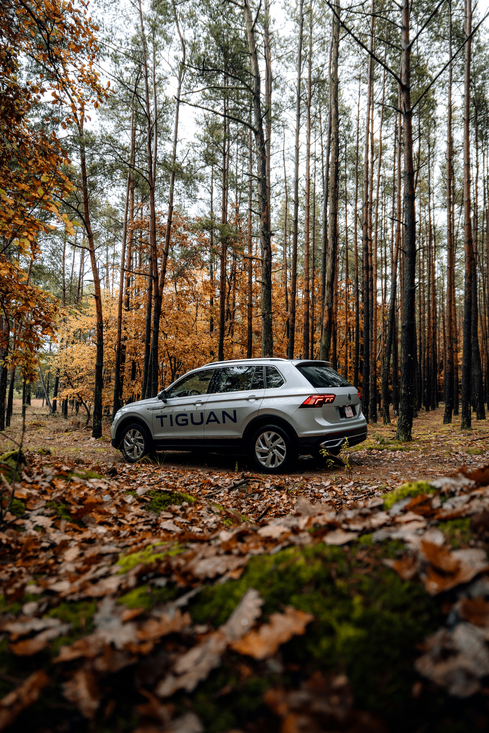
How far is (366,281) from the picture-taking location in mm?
15969

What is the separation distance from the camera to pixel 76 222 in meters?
4.70

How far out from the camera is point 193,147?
18328 millimetres

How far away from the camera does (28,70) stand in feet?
35.1

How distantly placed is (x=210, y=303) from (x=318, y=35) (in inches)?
549

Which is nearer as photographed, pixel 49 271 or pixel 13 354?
pixel 13 354

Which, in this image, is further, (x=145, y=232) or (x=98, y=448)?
(x=145, y=232)

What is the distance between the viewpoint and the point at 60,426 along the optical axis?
20312 mm

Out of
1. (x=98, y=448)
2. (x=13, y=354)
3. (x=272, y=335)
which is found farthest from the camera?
(x=272, y=335)

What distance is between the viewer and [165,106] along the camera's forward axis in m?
15.5

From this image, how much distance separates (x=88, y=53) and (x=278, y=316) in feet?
68.8

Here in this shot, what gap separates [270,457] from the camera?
6133 mm

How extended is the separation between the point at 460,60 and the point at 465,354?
11.3 m

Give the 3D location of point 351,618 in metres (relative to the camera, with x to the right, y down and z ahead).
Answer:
(0.32, 0.76, 1.11)

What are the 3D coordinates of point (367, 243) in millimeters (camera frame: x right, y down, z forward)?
(5135, -5122, 15406)

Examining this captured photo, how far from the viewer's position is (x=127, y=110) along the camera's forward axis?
661 inches

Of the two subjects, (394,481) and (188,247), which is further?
(188,247)

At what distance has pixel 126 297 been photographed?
67.2 feet

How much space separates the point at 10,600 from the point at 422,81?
1932 centimetres

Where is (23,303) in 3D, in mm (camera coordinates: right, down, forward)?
(-2923, -830, 4883)

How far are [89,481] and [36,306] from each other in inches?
108

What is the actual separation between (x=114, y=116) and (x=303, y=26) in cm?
975

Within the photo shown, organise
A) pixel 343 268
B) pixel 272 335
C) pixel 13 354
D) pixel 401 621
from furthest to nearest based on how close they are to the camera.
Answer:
1. pixel 343 268
2. pixel 272 335
3. pixel 13 354
4. pixel 401 621
